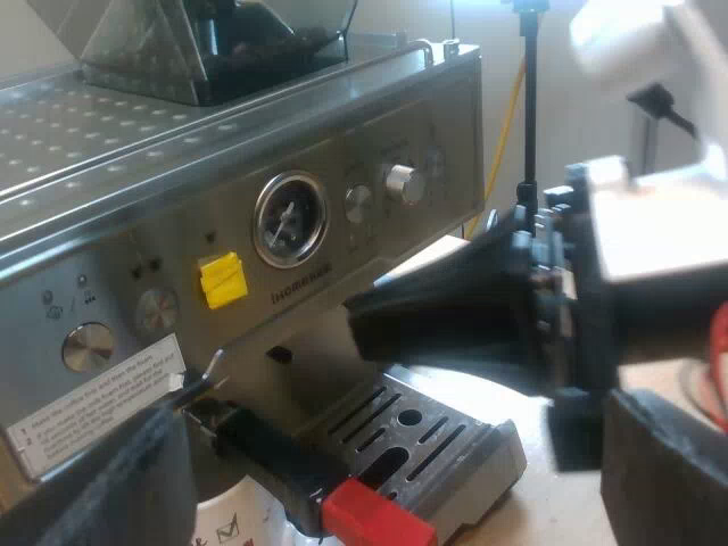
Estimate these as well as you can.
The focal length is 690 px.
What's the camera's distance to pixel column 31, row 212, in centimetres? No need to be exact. Estimated at 24cm.
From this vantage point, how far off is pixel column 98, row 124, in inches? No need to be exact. 13in or so.
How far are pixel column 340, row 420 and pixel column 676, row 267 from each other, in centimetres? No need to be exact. Somewhere around 35cm.
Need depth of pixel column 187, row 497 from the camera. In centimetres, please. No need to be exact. Approximately 12cm.
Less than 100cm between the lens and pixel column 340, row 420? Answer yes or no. yes
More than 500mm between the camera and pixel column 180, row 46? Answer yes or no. no
